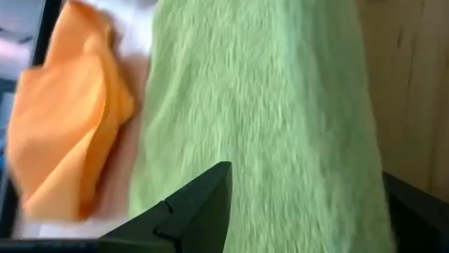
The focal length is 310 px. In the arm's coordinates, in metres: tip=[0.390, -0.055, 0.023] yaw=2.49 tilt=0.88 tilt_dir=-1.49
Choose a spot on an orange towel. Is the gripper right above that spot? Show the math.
Orange towel: pixel (65, 130)
Spot straight below the gripper: (339, 182)
Error right in the picture ≈ -0.226 m
Error up in the picture ≈ 0.051 m
Picture right, in the arm's axes = (cos(yaw), sin(yaw)) = (cos(2.49), sin(2.49)) = (-0.795, 0.606)
Picture up, in the arm's axes = (-sin(yaw), cos(yaw)) = (-0.606, -0.795)
Move = error right * picture right + error up * picture up = -0.226 * (-0.795, 0.606) + 0.051 * (-0.606, -0.795) = (0.149, -0.178) m
New position = tip + move = (0.390, -0.055) + (0.149, -0.178) = (0.539, -0.233) m
Length of the move = sqrt(0.149^2 + (-0.178)^2) = 0.232 m
Lined up (within 0.02 m)? 0.232 >= 0.02, so no
